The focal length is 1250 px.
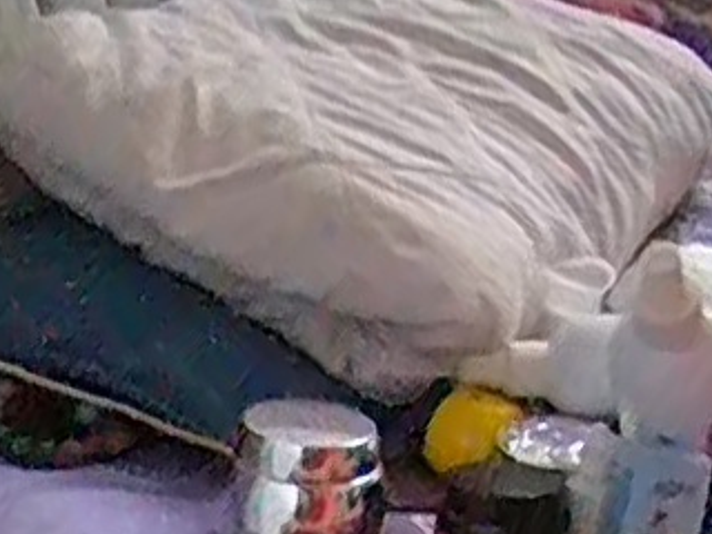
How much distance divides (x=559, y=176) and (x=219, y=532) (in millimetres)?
342

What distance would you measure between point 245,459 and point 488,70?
397 millimetres

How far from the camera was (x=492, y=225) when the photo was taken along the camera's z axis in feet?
2.150

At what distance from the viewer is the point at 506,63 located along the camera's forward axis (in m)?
0.840

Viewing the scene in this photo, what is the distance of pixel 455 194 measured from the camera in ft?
2.151

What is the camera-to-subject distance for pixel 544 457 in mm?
556

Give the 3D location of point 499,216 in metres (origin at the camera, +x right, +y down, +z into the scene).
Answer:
(0.075, -0.026, 0.664)

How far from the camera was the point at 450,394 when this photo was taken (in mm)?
619

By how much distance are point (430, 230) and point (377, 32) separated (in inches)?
9.34

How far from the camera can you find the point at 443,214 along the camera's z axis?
2.097ft

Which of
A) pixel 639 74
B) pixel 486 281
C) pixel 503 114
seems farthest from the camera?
pixel 639 74

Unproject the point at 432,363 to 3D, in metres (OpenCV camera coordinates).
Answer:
(0.038, 0.048, 0.618)

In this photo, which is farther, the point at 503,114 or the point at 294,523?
the point at 503,114

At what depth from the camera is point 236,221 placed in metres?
0.648

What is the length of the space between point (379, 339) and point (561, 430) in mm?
103

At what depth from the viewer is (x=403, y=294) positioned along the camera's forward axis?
0.618 m

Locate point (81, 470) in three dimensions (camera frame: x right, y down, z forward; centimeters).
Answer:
(-12.8, 9.5, 57.4)

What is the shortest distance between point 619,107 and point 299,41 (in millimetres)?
228

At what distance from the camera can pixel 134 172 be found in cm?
66.9

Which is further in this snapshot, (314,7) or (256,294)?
(314,7)

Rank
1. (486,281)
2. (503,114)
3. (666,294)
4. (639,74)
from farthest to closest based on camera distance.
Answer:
(639,74)
(503,114)
(486,281)
(666,294)

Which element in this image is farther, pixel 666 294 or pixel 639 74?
pixel 639 74

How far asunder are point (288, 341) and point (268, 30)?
0.247m
